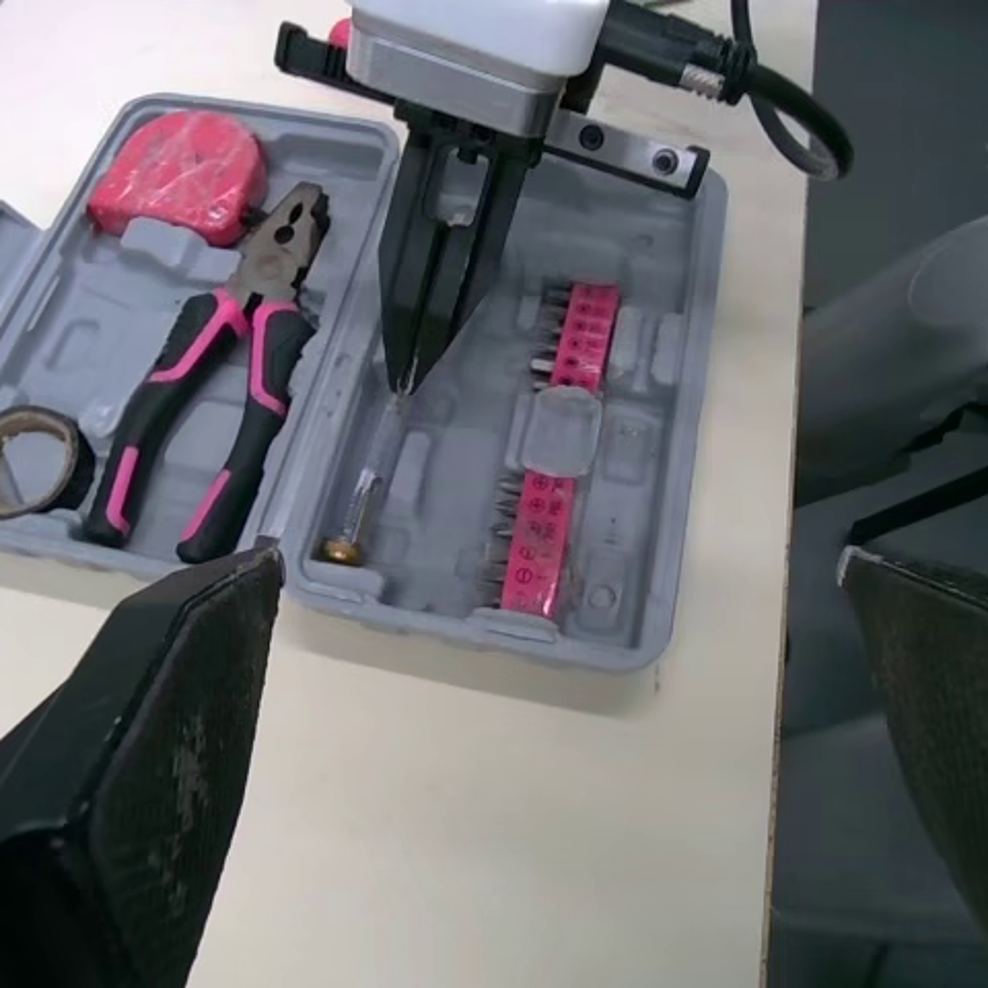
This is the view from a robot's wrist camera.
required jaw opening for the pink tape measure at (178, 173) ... 6.0 centimetres
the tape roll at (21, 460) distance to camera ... 27.1 centimetres
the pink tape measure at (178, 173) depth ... 31.1 centimetres
